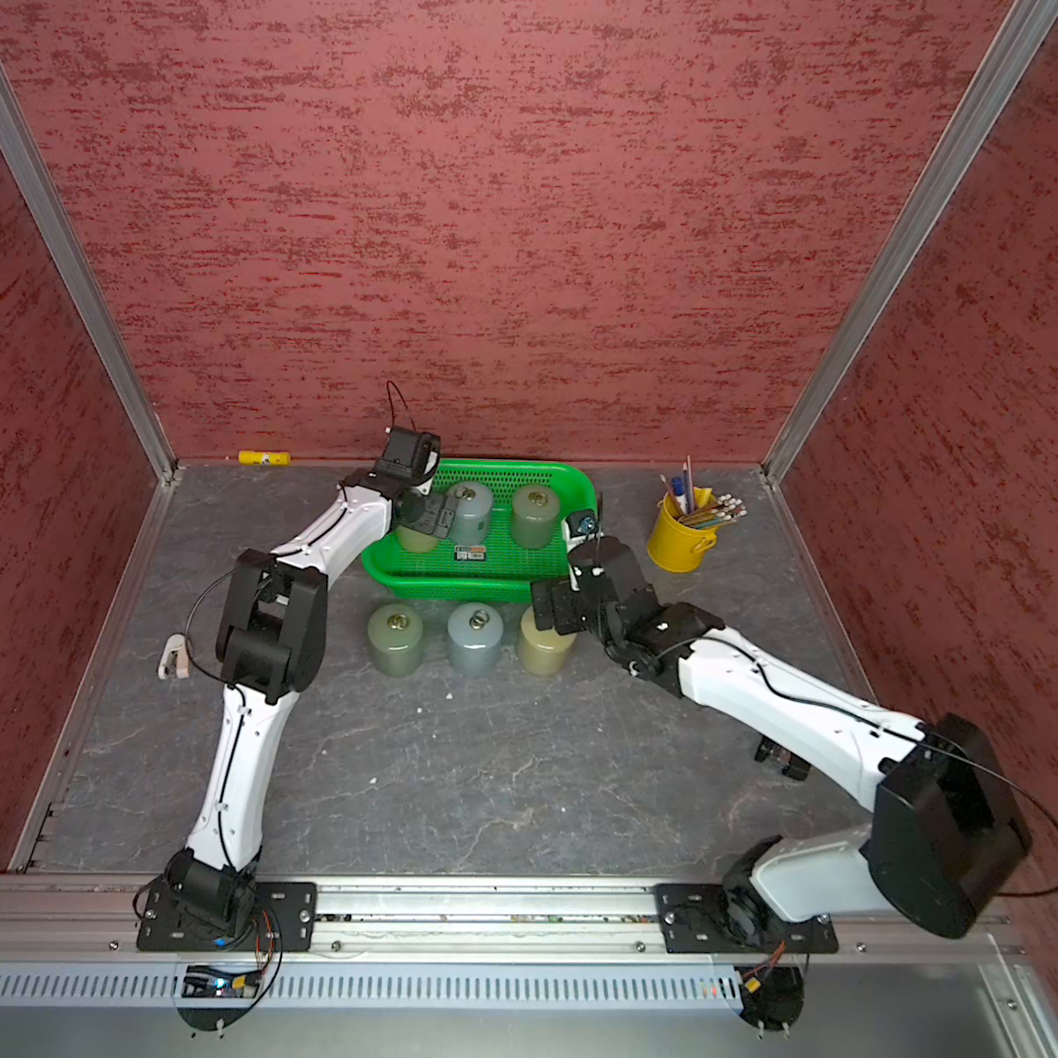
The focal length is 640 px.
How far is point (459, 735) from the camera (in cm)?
90.1
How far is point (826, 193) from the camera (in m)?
0.878
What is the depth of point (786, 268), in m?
0.961
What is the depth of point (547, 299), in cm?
99.3
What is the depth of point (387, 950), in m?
0.744
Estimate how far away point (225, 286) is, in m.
0.982
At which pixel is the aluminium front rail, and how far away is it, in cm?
(372, 948), 74.4 cm
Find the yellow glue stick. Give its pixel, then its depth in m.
(269, 458), 1.246 m
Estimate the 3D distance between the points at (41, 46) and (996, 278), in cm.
117.7
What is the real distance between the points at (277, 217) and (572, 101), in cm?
41.6
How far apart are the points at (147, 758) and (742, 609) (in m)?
0.926
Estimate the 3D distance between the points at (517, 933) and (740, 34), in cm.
107.2
